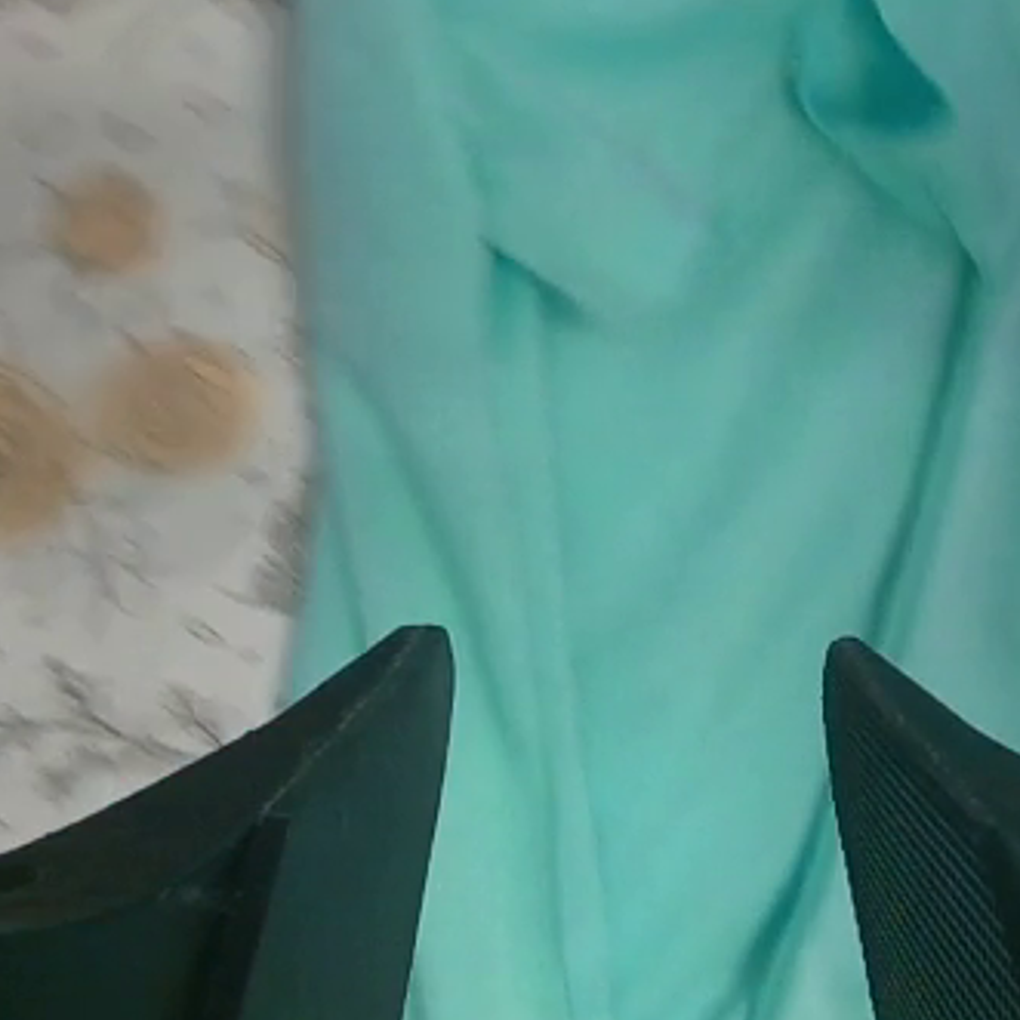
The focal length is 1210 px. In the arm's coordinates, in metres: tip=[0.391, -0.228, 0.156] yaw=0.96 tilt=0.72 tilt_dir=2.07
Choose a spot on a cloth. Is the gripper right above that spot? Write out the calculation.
Cloth: at (796, 158)
Going straight down, the gripper lands at: (421, 463)
Gap right in the picture ~ 0.091 m
Gap up in the picture ~ 0.066 m
Picture right, in the arm's axes = (cos(yaw), sin(yaw)) = (cos(0.96), sin(0.96)) = (0.574, 0.819)
Picture up, in the arm's axes = (-sin(yaw), cos(yaw)) = (-0.819, 0.574)
Move = gap right * picture right + gap up * picture up = 0.091 * (0.574, 0.819) + 0.066 * (-0.819, 0.574) = (-0.002, 0.112) m
New position = tip + move = (0.391, -0.228) + (-0.002, 0.112) = (0.389, -0.116) m
Length of the move = sqrt((-0.002)**2 + 0.112**2) = 0.112 m
Lined up (within 0.02 m)? 0.112 >= 0.02, so no
